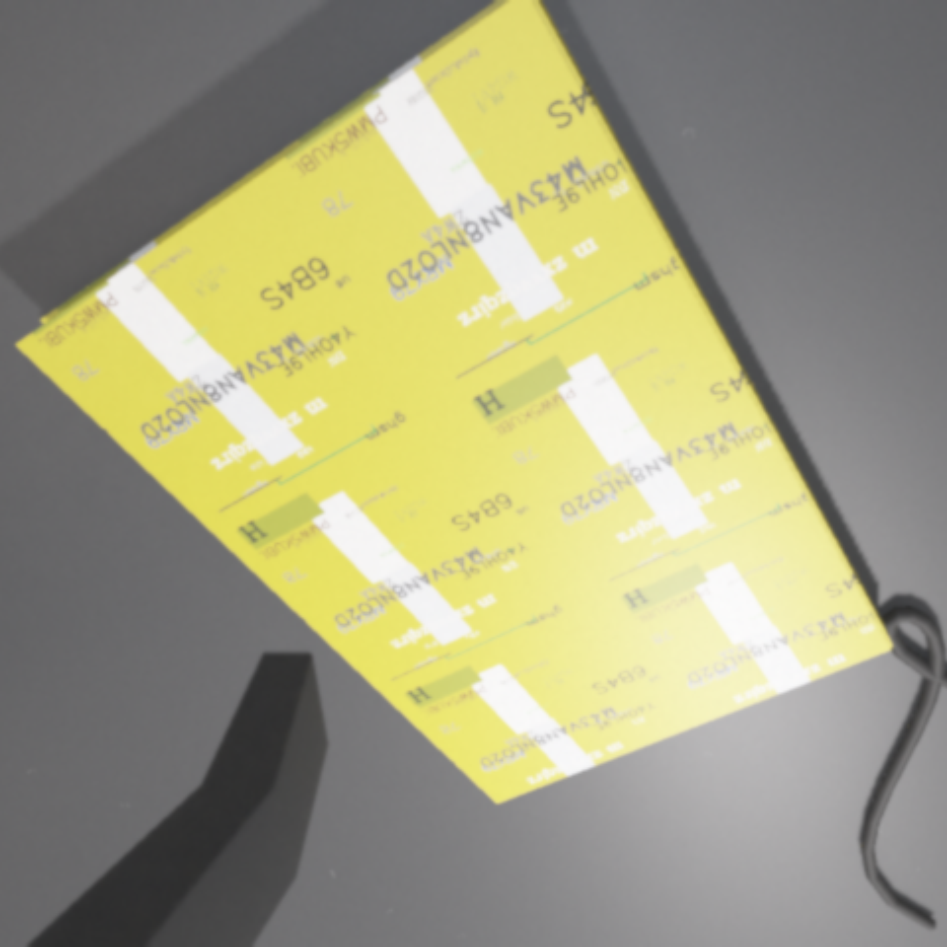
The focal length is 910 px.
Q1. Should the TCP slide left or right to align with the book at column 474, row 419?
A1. The book at column 474, row 419? left.

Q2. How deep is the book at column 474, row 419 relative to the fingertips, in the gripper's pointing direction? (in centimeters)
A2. Roughly 12.2 centimeters.

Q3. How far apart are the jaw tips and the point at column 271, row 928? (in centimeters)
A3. About 36.9 centimeters straight-line.

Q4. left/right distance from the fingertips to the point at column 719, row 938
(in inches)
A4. Roughly 2.7 inches to the right for the point at column 719, row 938.

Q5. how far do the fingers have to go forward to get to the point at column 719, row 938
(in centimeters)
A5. About 14.0 centimeters, forward only.

